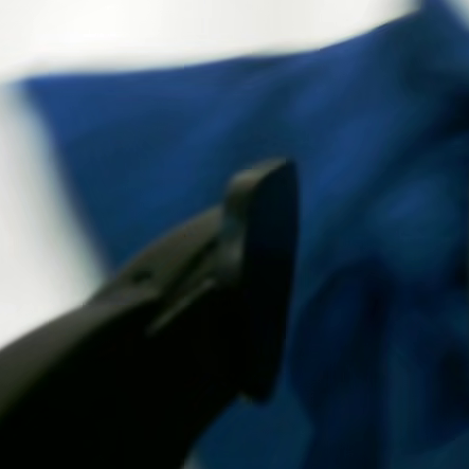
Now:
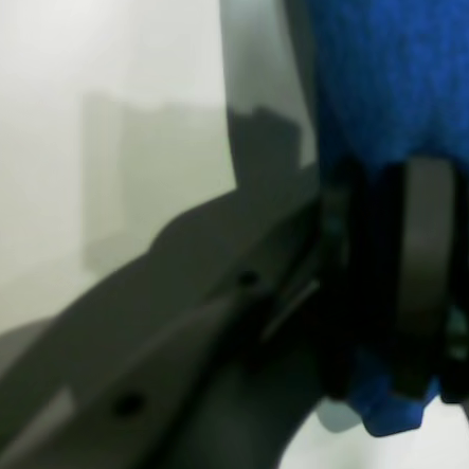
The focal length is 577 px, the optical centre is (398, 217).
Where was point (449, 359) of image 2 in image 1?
on the gripper
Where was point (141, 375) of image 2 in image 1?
on the gripper
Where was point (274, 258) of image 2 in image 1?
on the gripper
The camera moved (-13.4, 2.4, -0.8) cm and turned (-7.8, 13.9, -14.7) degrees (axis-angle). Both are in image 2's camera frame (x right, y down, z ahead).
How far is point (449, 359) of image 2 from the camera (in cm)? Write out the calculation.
In image 1: it moves with the camera, so can't triangulate
Depth ≈ 9.6 cm
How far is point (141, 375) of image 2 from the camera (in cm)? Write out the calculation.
In image 1: it moves with the camera, so can't triangulate
Depth ≈ 6.6 cm
